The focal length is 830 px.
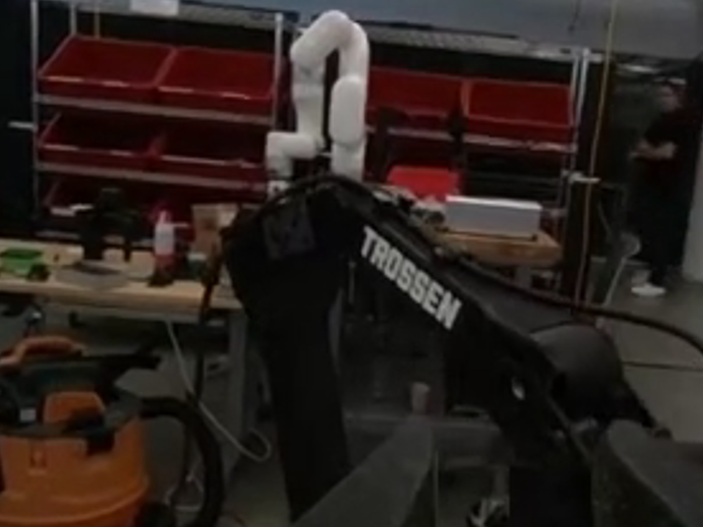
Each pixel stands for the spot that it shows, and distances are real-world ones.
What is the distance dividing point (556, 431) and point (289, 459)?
0.818 ft

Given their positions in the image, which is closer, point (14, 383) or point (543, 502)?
point (543, 502)

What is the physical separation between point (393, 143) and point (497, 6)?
210.0 centimetres

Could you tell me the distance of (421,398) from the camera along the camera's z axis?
289.5 cm

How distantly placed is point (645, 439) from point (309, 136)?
2519 millimetres

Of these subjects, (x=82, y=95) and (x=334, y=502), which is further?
(x=82, y=95)

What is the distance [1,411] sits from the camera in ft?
7.77

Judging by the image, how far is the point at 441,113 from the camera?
366.7cm

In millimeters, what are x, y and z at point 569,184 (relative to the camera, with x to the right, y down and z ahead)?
(966, -347, 3589)

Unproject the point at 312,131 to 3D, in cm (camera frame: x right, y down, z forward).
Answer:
(-10.9, -39.7, 257.6)

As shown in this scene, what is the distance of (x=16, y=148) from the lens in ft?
14.08

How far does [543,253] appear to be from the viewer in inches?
97.96

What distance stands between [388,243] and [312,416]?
151mm

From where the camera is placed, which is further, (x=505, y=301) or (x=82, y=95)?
(x=82, y=95)

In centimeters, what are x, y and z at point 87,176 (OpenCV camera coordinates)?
(-115.6, -37.6, 388.3)

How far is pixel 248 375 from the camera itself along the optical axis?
3128mm

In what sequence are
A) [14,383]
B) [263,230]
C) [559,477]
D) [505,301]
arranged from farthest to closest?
[14,383], [263,230], [505,301], [559,477]

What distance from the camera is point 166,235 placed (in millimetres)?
3137

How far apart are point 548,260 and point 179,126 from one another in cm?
208.4

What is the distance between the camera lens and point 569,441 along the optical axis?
1.378 ft

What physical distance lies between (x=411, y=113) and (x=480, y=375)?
328.0 centimetres

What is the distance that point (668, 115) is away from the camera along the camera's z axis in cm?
515.0

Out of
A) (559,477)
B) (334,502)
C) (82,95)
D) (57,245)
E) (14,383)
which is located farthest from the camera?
(82,95)
